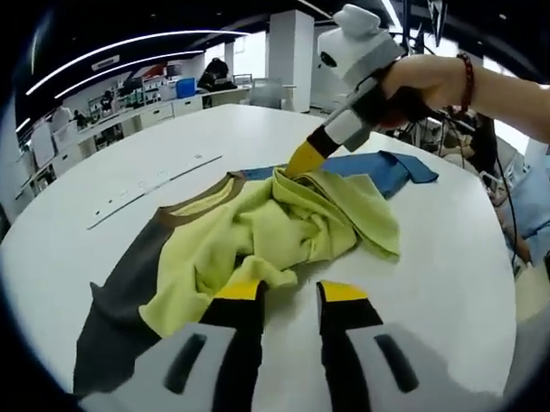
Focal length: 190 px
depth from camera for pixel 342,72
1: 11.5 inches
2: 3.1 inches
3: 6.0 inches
3
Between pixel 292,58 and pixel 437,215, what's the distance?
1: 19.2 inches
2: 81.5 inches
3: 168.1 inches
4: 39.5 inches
3
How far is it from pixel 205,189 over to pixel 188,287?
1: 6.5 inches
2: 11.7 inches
1
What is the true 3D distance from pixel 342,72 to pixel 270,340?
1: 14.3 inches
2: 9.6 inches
2
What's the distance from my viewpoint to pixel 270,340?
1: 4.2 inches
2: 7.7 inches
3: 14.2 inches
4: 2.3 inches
1
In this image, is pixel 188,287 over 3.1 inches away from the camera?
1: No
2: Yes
2
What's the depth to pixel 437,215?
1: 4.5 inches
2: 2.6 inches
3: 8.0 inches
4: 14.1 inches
3
